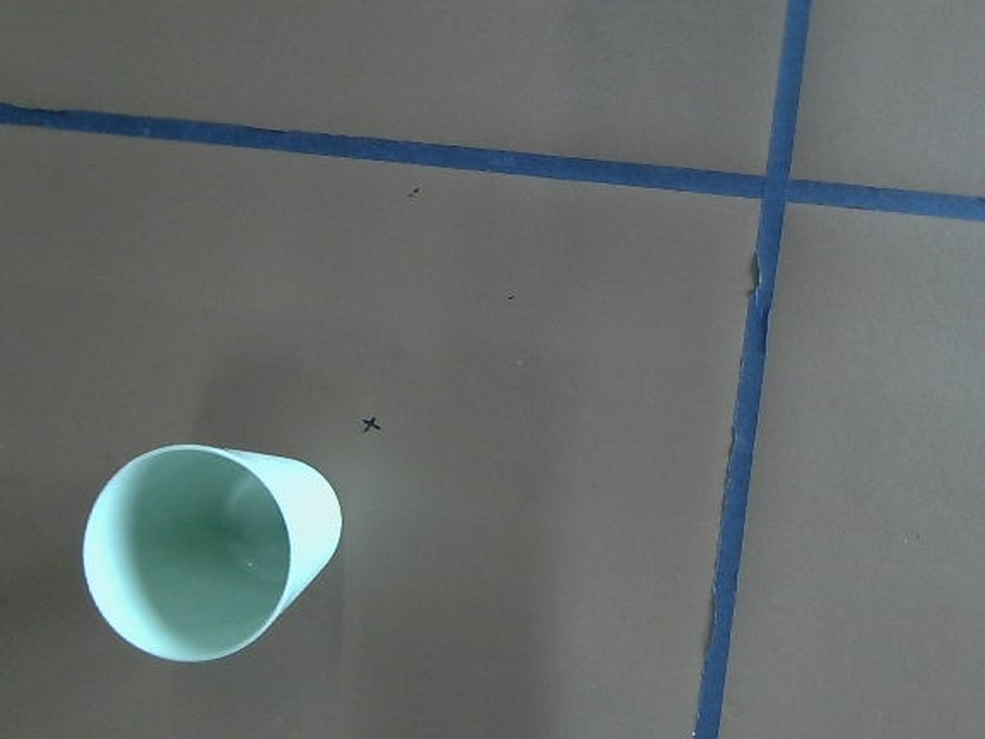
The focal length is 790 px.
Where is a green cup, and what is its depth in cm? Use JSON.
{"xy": [207, 539], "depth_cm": 34.7}
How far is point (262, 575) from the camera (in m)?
0.35
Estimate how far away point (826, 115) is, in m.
0.34
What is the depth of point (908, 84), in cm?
34.1
